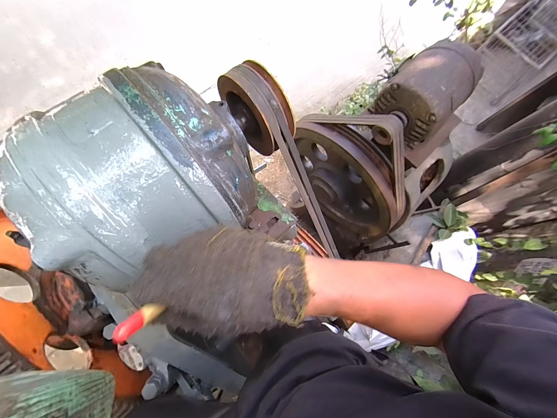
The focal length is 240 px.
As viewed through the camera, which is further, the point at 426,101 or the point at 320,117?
the point at 320,117

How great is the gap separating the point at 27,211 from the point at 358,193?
1.21 metres

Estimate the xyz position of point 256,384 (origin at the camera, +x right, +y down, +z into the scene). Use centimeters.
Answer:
(-4.2, 32.8, 45.4)

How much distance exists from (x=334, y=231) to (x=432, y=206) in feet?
2.57

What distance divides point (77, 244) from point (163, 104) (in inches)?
6.58

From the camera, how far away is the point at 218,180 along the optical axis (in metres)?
0.29

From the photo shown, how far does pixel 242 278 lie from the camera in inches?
7.58

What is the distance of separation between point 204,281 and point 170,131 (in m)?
0.17

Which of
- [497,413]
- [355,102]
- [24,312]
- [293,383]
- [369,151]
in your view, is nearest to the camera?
[497,413]

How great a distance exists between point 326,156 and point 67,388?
3.769 feet

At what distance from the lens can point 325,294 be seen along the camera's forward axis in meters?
0.21

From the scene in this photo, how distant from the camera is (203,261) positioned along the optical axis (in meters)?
0.19

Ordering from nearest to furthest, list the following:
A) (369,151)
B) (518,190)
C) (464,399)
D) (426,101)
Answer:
1. (464,399)
2. (426,101)
3. (369,151)
4. (518,190)

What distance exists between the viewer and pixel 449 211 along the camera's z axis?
5.602 feet

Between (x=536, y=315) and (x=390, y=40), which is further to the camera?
(x=390, y=40)

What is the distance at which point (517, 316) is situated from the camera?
20.7 centimetres

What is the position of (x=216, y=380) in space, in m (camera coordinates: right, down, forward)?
(-0.191, 0.526, 0.743)

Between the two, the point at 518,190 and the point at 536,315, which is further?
the point at 518,190

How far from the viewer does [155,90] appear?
0.27 meters

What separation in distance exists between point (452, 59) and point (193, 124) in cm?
83.3

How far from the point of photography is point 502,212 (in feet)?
5.77

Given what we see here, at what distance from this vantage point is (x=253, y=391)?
0.45m

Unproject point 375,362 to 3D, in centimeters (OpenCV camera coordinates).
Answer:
(16.4, 26.0, 41.0)
